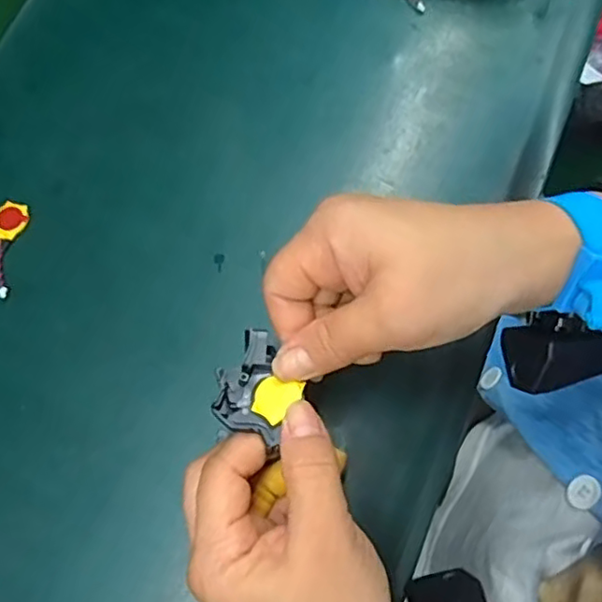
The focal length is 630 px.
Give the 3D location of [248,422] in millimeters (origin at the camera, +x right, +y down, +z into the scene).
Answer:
(-23, 52, 267)

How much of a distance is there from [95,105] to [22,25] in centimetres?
7.9

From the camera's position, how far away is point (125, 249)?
370 mm

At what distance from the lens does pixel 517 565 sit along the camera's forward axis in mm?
353

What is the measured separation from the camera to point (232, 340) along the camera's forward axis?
0.356 metres

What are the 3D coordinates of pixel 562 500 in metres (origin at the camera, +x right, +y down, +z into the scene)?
(0.151, 0.116, 0.359)

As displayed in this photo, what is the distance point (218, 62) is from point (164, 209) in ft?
0.366

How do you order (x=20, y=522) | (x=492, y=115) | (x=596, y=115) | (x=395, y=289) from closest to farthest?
(x=395, y=289), (x=20, y=522), (x=492, y=115), (x=596, y=115)

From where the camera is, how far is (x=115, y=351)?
34.7 centimetres

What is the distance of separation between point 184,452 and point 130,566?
0.206 ft

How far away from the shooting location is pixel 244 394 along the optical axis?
0.895 feet

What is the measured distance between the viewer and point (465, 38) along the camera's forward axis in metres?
0.428

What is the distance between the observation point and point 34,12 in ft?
1.390

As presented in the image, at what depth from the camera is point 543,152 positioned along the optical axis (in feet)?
1.299

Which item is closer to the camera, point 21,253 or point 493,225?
point 493,225

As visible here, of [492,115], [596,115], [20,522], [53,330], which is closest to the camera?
[20,522]

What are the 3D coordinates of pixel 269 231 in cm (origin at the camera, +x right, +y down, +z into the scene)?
(-1.9, -4.1, 37.6)

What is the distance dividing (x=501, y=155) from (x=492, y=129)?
0.018 meters

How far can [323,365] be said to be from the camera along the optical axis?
267 millimetres

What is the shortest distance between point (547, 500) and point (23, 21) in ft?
1.475

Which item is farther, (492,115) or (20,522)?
(492,115)

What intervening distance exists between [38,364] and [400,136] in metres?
0.255
